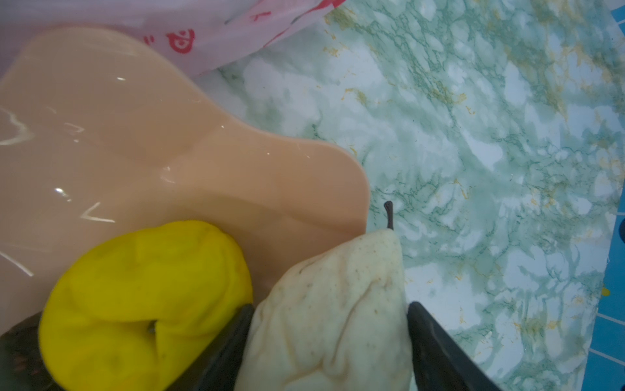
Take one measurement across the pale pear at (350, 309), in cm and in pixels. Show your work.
Physical size: about 5.7 cm
Endpoints: (256, 309), (407, 309)
Apparent size = 407 - 256 = 151 px
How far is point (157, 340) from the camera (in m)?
0.073
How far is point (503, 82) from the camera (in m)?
0.244
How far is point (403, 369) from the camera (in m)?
0.076
